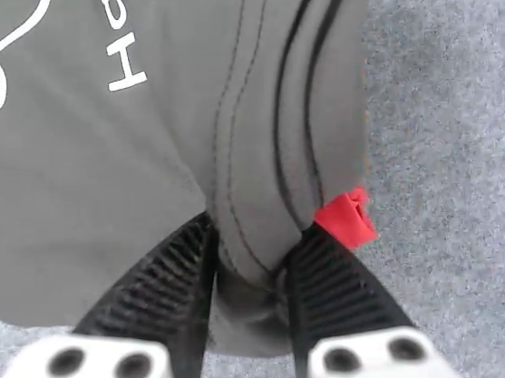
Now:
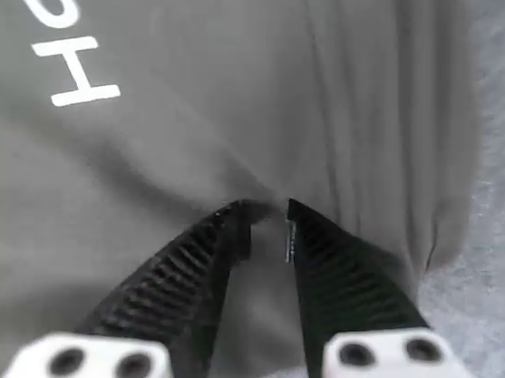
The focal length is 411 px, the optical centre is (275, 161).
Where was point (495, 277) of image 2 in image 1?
[414, 269]
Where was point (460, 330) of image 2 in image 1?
hidden
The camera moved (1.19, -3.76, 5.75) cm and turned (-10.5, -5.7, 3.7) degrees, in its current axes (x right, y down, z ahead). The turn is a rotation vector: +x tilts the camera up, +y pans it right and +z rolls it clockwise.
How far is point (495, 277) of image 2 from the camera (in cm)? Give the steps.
In image 1: (414, 269)
Lens distortion: small
Corrected for the turn = (414, 269) rotated by (10.5, 5.7, -3.7) degrees = (461, 184)
Shift in y = 184 - 277 = -93 px
Pixels from centre = 184 - 161 = 23 px
Depth = (focal length × move down - pixels from centre × move ahead) / shift = (411 × (-3.76) - 23 × 5.75) / (-93) = (-1545.36 - 132.25) / (-93) = -1677.61 / (-93) = 18.0 cm
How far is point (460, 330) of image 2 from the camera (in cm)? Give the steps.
In image 1: hidden, so can't triangulate
Depth by eye ≈ 18.7 cm
